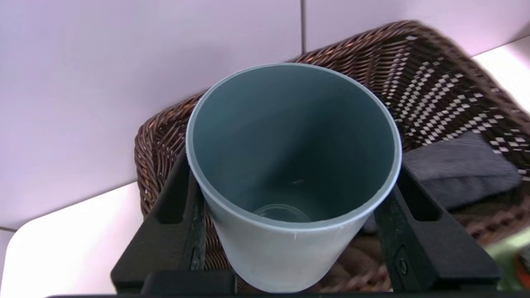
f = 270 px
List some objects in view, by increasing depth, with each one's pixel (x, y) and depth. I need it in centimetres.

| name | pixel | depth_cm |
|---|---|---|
| dark gray cloth | [465, 170] | 19.3 |
| brown wicker basket | [433, 92] | 25.9 |

